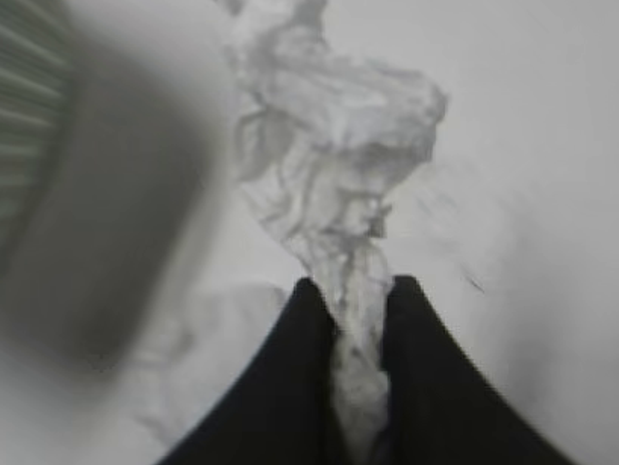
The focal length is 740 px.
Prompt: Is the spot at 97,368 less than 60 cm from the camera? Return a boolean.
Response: True

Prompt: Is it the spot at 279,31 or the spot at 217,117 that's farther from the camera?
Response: The spot at 217,117

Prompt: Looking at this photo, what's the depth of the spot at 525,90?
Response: 28.5 cm

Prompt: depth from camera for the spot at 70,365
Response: 31.0 cm

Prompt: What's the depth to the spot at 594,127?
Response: 27.8 cm

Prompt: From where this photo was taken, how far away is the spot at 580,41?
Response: 28.2 cm

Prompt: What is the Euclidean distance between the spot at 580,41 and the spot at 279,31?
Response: 19.3 cm

